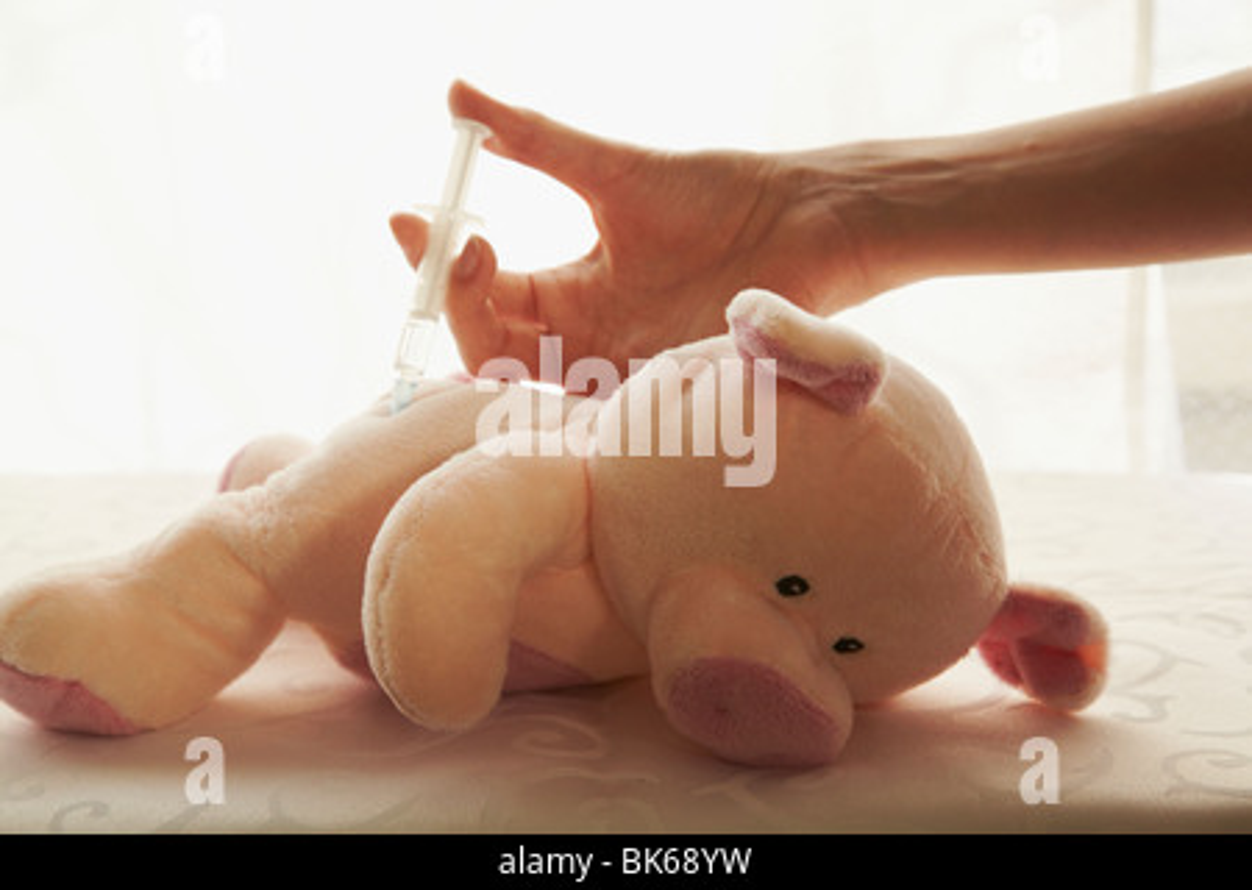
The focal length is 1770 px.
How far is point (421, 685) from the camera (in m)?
0.44
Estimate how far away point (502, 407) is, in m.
0.51
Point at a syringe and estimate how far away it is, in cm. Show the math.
Location: (438, 265)
Edges: (396, 413), (474, 120)
Size in pixels = √((474 - 396)² + (413 - 120)²) = 303 px
Physical size ≈ 9.5 cm
Depth = focal length · physical size / size in pixels = 1770 · 9.5 / 303 = 55.5 cm
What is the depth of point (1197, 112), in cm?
57.0
